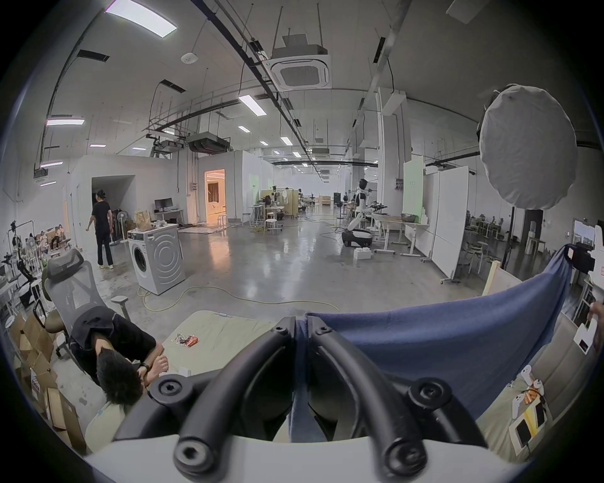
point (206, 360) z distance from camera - 0.63 meters
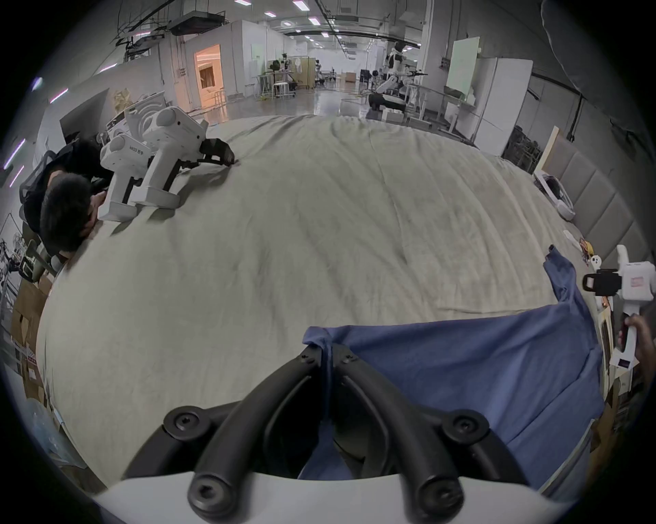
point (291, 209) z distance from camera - 0.26 meters
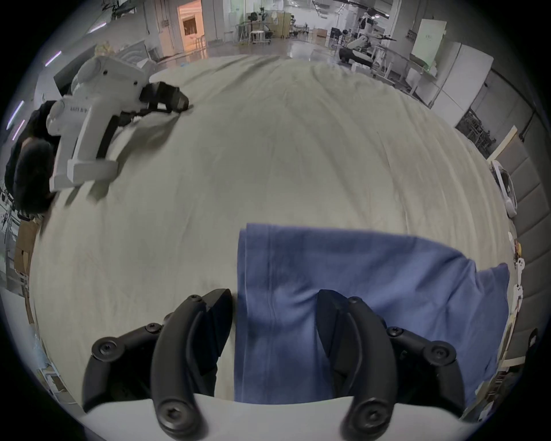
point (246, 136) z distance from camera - 0.14 meters
